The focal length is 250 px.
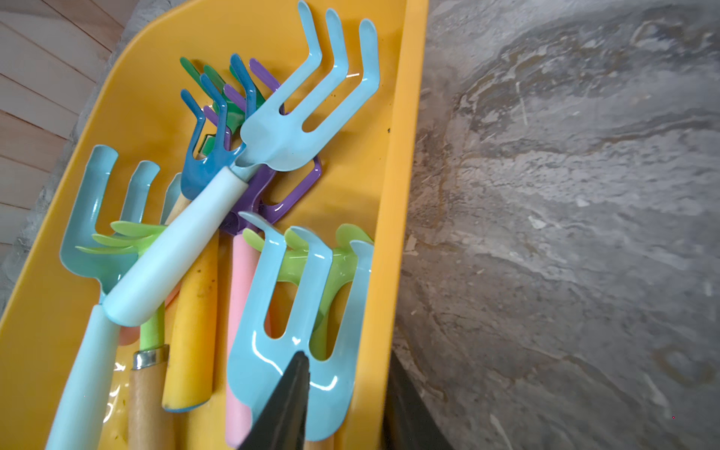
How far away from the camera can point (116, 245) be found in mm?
169

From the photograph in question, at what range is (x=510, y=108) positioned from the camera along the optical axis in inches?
5.47

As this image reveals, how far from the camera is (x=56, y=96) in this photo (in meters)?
0.489

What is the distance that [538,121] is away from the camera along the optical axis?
13.2 centimetres

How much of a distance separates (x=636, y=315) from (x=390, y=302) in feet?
0.348

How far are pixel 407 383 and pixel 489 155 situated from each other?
117 millimetres

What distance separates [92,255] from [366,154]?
191mm

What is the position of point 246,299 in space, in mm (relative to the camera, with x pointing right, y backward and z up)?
(-56, -141, -41)

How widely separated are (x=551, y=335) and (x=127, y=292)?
20.7cm

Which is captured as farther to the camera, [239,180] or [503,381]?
[239,180]

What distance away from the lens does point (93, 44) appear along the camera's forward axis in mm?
517

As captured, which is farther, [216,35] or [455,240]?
[216,35]

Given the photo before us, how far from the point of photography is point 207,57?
0.198m

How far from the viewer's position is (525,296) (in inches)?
4.52

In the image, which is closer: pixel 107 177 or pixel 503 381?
pixel 503 381

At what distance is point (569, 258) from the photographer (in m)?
0.112

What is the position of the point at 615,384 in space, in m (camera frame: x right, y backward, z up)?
(0.104, -0.096, -0.058)

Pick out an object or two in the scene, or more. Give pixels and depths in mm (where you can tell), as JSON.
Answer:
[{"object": "yellow storage box", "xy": [393, 156]}, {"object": "light-blue hand rake", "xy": [258, 364], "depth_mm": 119}, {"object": "lime-green rake", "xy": [343, 265]}]
